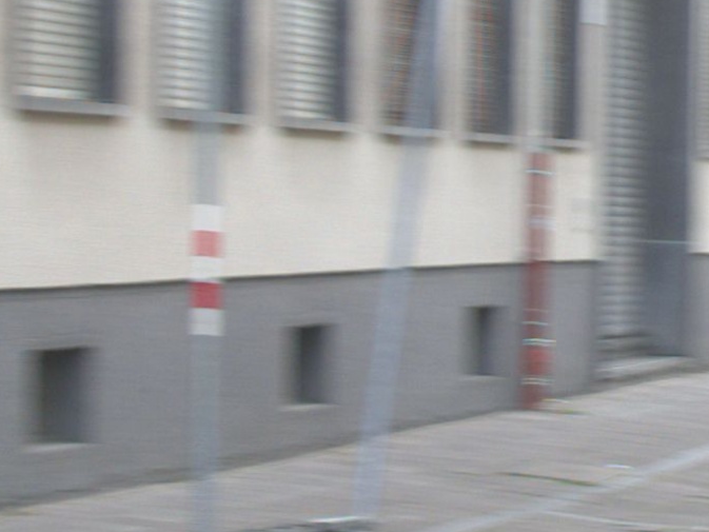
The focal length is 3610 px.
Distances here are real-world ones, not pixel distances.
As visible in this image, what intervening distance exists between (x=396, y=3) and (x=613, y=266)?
18.4ft

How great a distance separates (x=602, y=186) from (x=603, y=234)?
1.09 feet

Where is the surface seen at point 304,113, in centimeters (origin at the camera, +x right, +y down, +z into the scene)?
(-27, -83, 1969)

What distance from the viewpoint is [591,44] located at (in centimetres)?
2615

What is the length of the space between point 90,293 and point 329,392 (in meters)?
3.74

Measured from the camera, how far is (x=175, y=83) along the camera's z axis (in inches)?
702

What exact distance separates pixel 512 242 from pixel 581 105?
248 cm

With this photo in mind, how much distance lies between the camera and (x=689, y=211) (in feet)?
97.2

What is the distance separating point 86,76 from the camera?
17.1 metres

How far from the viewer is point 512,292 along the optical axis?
23.8m

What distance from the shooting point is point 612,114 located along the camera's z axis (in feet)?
85.7

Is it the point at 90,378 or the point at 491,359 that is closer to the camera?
the point at 90,378

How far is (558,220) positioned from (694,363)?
4.45m

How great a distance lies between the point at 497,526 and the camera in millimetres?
16720

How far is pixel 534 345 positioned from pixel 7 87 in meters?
8.95

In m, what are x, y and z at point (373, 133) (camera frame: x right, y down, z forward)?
(0.11, -0.76, 20.81)

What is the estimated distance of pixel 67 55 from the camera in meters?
16.9

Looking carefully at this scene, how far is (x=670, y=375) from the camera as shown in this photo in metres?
27.5

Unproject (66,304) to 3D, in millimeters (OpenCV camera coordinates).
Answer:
(-1311, 174, 16566)
